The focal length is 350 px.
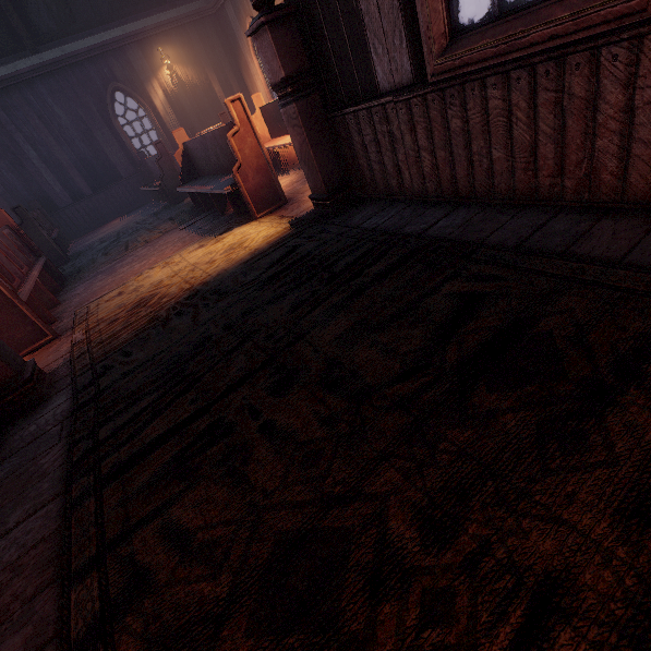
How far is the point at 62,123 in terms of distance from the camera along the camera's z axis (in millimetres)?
9705

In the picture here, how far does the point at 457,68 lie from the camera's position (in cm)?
219

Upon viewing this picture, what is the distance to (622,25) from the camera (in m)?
1.54

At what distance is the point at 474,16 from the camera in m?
4.11

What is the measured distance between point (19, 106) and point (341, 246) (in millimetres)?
11547

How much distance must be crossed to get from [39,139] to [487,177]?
12.1 m

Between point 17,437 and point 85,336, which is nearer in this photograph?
point 17,437

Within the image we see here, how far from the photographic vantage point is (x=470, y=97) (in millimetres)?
2273

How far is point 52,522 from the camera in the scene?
1.63 metres

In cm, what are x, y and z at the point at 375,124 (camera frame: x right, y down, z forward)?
(43, -173, 303)

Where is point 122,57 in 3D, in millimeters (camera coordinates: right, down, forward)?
(-5801, -7665, 9970)

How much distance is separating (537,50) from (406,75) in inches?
39.2

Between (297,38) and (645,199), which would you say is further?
(297,38)

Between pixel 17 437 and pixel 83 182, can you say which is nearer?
pixel 17 437

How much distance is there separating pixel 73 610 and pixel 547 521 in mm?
1604

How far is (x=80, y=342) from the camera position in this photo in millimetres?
3324

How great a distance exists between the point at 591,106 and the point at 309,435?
2.18m

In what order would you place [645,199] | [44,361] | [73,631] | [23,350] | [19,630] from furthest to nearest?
[23,350]
[44,361]
[645,199]
[19,630]
[73,631]

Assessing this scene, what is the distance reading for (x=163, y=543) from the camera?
1295 mm

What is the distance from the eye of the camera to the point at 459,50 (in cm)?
213

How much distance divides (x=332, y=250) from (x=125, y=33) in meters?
11.7

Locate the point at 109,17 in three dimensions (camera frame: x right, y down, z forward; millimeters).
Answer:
(-5928, -8436, 9575)

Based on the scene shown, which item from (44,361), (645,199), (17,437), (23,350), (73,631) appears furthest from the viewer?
(23,350)
